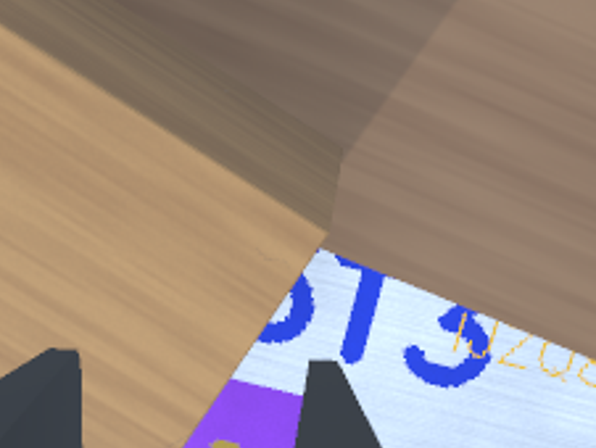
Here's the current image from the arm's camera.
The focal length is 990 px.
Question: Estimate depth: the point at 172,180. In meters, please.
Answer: 0.159 meters

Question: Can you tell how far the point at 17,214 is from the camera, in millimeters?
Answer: 163 millimeters

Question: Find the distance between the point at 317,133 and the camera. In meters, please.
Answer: 0.219 meters

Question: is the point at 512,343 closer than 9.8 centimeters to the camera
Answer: No

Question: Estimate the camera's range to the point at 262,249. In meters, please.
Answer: 0.161 meters

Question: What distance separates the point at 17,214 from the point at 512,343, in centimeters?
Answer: 12.1 centimeters

